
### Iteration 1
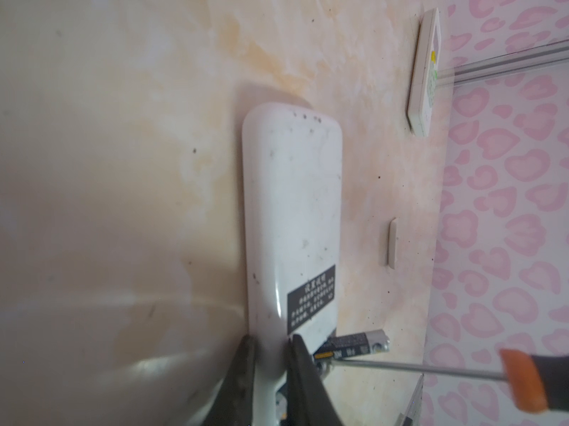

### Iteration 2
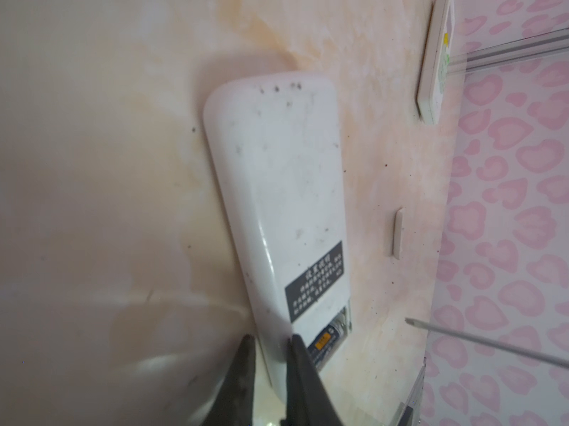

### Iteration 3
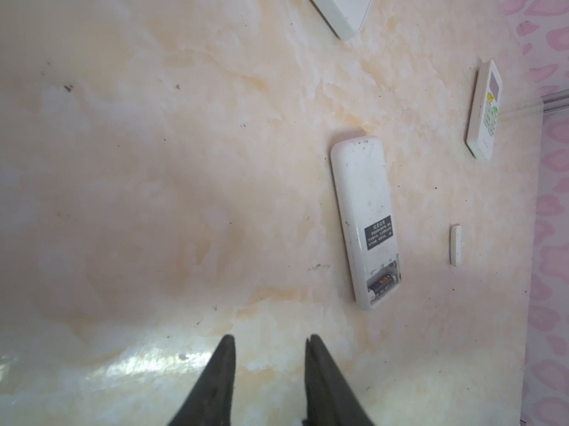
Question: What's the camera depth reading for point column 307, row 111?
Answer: around 7.0 inches

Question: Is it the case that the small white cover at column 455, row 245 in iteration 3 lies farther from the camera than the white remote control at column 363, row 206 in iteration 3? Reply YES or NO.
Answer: YES

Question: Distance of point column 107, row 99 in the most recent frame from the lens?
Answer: around 4.2 inches

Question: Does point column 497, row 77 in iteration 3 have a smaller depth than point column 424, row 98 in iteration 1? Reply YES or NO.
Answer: NO

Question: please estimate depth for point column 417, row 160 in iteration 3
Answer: around 10.8 inches

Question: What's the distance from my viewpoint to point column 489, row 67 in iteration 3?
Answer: around 14.2 inches

